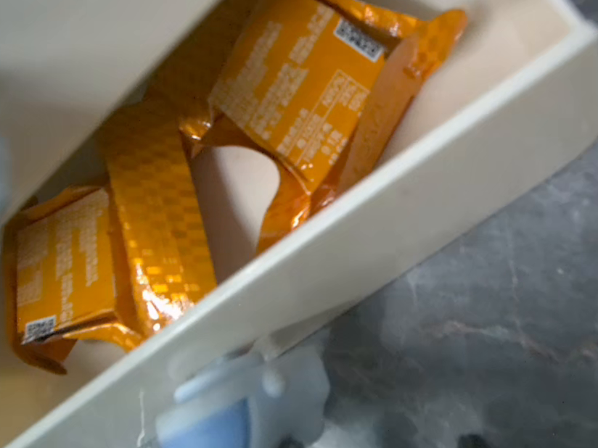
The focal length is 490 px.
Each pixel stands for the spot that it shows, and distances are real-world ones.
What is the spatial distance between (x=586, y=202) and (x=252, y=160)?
0.264ft

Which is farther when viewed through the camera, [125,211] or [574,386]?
[125,211]

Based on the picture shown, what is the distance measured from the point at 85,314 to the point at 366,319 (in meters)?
0.070

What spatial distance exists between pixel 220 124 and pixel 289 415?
0.221 feet

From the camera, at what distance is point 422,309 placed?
0.356ft

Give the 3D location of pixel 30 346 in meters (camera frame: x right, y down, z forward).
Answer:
(-0.070, 0.030, 0.150)

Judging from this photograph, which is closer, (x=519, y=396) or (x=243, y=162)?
(x=519, y=396)

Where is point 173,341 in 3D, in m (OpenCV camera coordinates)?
(-0.018, 0.016, 0.082)

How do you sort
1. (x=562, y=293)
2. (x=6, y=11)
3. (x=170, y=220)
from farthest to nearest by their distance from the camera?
1. (x=170, y=220)
2. (x=562, y=293)
3. (x=6, y=11)

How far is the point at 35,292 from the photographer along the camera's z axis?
14.8 centimetres

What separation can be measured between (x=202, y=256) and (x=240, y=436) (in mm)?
47

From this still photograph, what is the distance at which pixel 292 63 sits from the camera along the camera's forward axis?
4.33 inches

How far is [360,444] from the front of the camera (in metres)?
0.114

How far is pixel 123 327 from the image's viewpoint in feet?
0.423

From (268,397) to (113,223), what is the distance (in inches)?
2.61

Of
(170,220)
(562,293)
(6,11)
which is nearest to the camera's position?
(6,11)

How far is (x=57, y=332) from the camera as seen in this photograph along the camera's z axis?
0.141 metres

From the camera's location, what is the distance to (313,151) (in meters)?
0.107

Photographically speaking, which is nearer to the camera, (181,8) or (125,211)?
(181,8)

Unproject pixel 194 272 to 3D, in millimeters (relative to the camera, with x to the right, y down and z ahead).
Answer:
(-23, 10, 122)

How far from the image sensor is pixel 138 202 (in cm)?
12.7

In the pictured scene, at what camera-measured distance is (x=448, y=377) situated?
103 millimetres
